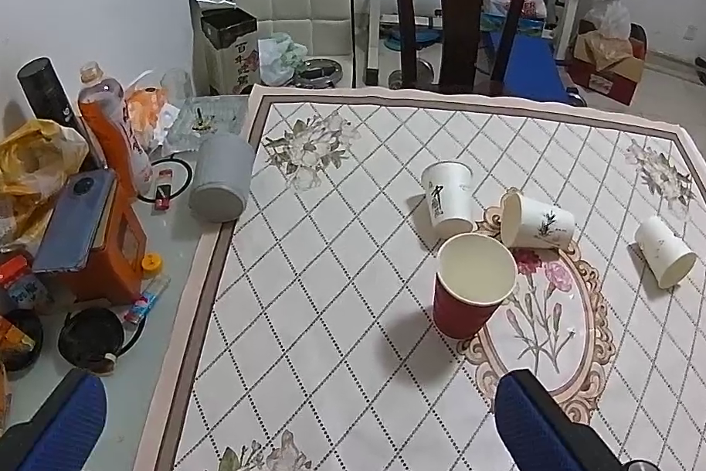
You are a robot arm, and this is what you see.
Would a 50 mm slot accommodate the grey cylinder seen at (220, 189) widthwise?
No.

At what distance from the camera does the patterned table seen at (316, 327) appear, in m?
0.566 m.

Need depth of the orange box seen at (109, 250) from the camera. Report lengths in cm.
53.2 cm.

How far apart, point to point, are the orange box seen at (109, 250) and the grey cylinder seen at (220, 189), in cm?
17.4 cm.

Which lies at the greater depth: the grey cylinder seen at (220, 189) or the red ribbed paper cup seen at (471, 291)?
The grey cylinder.

